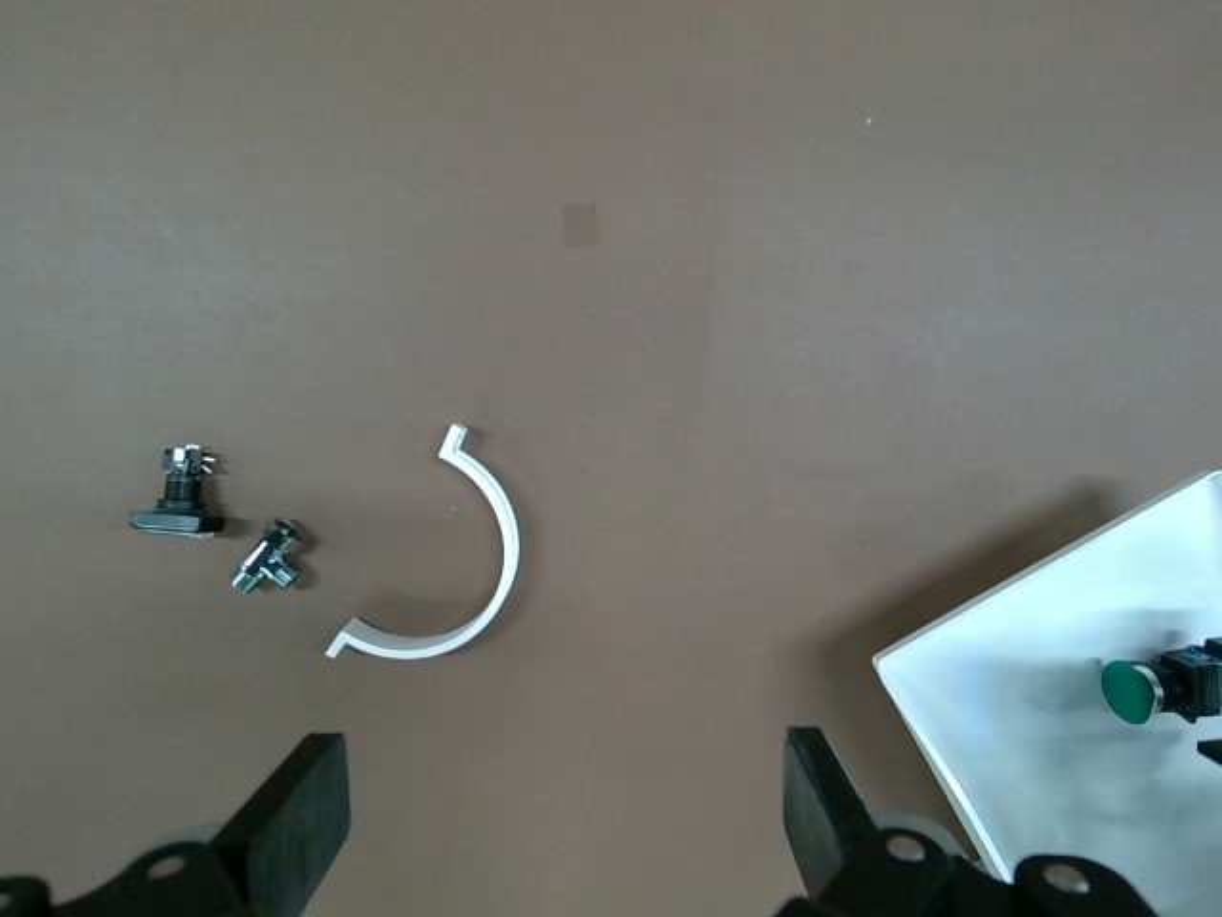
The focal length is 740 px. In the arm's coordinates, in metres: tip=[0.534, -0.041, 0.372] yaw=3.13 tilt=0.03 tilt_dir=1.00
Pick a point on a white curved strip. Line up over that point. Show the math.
White curved strip: pixel (384, 644)
Where the gripper would land: (611, 493)
Offset right in the picture ≈ -0.170 m
Offset up in the picture ≈ -0.109 m
Picture right, in the arm's axes = (cos(yaw), sin(yaw)) = (cos(3.13), sin(3.13)) = (-1.000, 0.012)
Picture up, in the arm's axes = (-sin(yaw), cos(yaw)) = (-0.012, -1.000)
Move = offset right * picture right + offset up * picture up = -0.170 * (-1.000, 0.012) + (-0.109) * (-0.012, -1.000) = (0.171, 0.107) m
Target = tip + move = (0.534, -0.041) + (0.171, 0.107) = (0.705, 0.066) m
Distance to move = sqrt(0.171^2 + 0.107^2) = 0.202 m
Lined up to begin with (within 0.02 m)? 0.202 >= 0.02, so no
